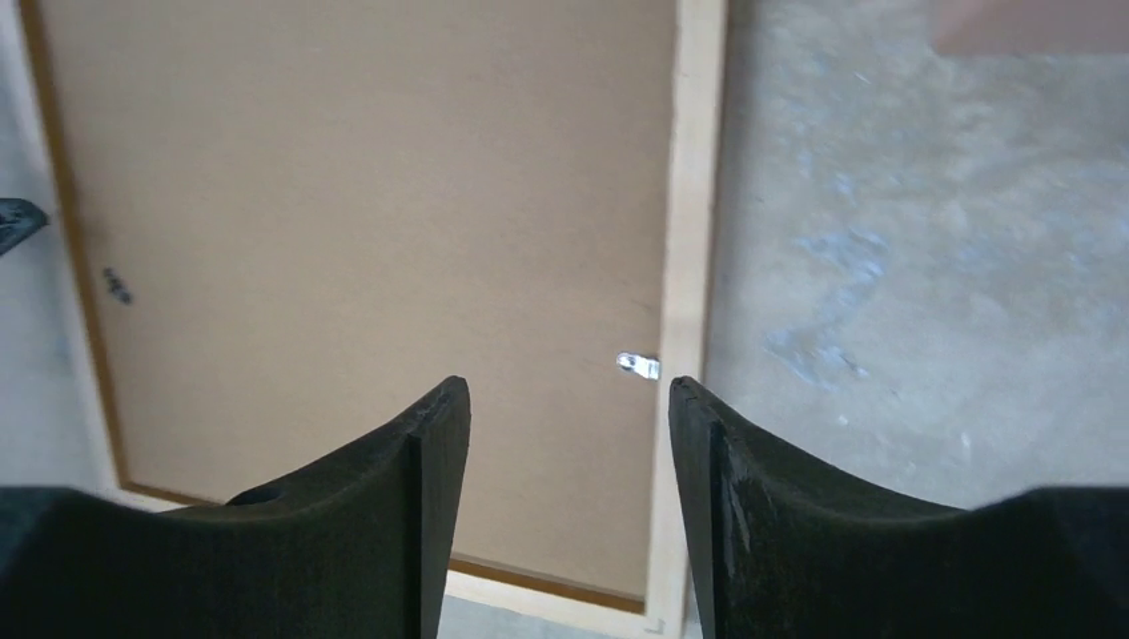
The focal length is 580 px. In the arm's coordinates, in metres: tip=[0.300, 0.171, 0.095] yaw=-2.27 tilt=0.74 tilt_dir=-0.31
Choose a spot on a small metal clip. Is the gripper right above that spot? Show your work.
Small metal clip: at (641, 365)
Where the gripper would land: (638, 325)
Gap right in the image ≈ 0.001 m
Gap up in the image ≈ -0.016 m
Image right, in the arm's axes = (cos(yaw), sin(yaw)) = (cos(-2.27), sin(-2.27)) = (-0.644, -0.765)
Image up, in the arm's axes = (-sin(yaw), cos(yaw)) = (0.765, -0.644)
Move = gap right × image right + gap up × image up = 0.001 × (-0.644, -0.765) + (-0.016) × (0.765, -0.644) = (-0.013, 0.010) m
Target = tip + move = (0.300, 0.171) + (-0.013, 0.010) = (0.287, 0.181) m
Distance to move = √((-0.013)² + 0.010²) = 0.016 m
Lined up (within 0.02 m)? 0.016 < 0.02, so yes
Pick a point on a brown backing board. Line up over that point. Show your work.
Brown backing board: at (370, 169)
Where the gripper would land: (638, 325)
Gap right in the image ≈ -0.118 m
Gap up in the image ≈ 0.060 m
Image right, in the arm's axes = (cos(yaw), sin(yaw)) = (cos(-2.27), sin(-2.27)) = (-0.644, -0.765)
Image up, in the arm's axes = (-sin(yaw), cos(yaw)) = (0.765, -0.644)
Move = gap right × image right + gap up × image up = -0.118 × (-0.644, -0.765) + 0.060 × (0.765, -0.644) = (0.122, 0.052) m
Target = tip + move = (0.300, 0.171) + (0.122, 0.052) = (0.422, 0.223) m
Distance to move = √(0.122² + 0.052²) = 0.133 m
Lined up before moving (within 0.02 m)? 0.133 ≥ 0.02, so no
